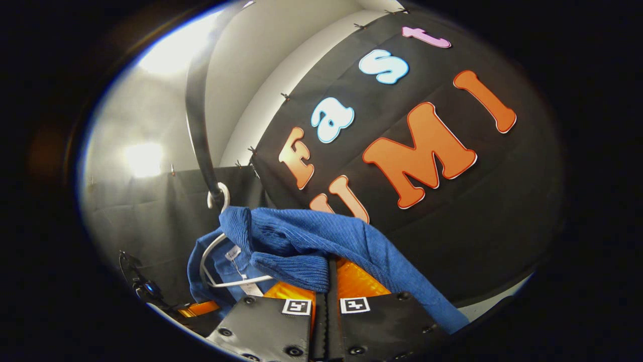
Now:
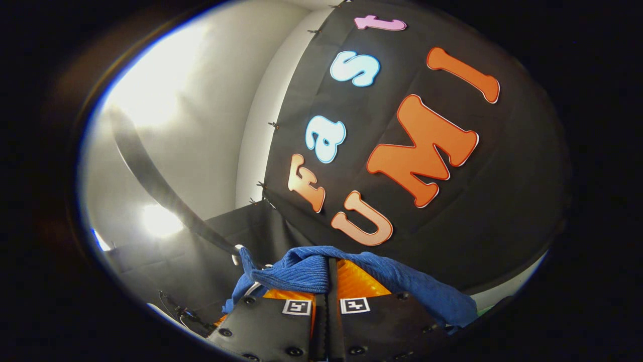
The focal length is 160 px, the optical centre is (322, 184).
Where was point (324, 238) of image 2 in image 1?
hidden
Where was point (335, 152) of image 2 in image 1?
[336, 134]
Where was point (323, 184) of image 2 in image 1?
[314, 162]
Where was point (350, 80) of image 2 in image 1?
[375, 75]
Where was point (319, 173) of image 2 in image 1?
[314, 150]
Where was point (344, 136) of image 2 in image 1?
[351, 122]
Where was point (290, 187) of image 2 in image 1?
[281, 158]
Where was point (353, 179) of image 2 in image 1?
[346, 164]
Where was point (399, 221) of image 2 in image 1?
[377, 217]
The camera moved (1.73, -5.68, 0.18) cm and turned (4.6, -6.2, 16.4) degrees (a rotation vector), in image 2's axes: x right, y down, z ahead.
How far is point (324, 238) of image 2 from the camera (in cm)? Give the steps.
Same point in image 1: hidden, so can't triangulate
Depth by eye ≈ 88.8 cm
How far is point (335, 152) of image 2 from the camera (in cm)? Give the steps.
Same point in image 1: (336, 134)
Lens distortion: too large to triangulate
Depth by eye ≈ 74.1 cm
